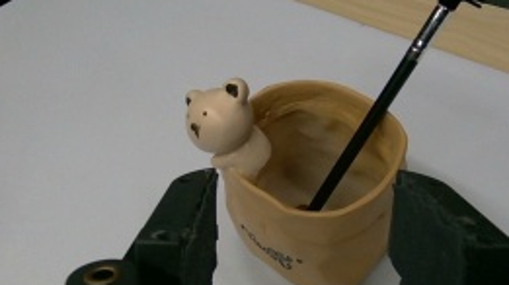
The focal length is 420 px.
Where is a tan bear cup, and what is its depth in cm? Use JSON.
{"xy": [322, 246], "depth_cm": 16.2}
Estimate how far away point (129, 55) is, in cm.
37.5
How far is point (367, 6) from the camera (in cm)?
38.6
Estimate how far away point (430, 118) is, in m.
0.26
